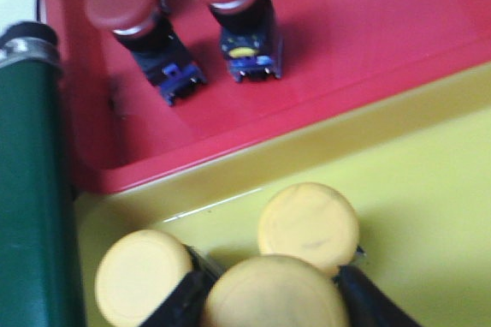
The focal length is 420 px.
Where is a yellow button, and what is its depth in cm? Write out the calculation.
Pixel: (143, 267)
Edge pixels: (101, 310), (174, 237)
Span in pixels = √((174 − 101)² + (310 − 237)²) = 103 px
Actual span ≈ 3.8 cm
Distance from the camera = focal length × actual span / span in pixels = 420 × 3.8 / 103 = 15.5 cm
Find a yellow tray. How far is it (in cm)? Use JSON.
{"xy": [437, 164], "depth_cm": 23.2}
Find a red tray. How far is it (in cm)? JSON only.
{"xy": [359, 47], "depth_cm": 26.4}
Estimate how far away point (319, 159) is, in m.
0.24
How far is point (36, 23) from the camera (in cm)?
23.1
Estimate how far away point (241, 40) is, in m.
0.23
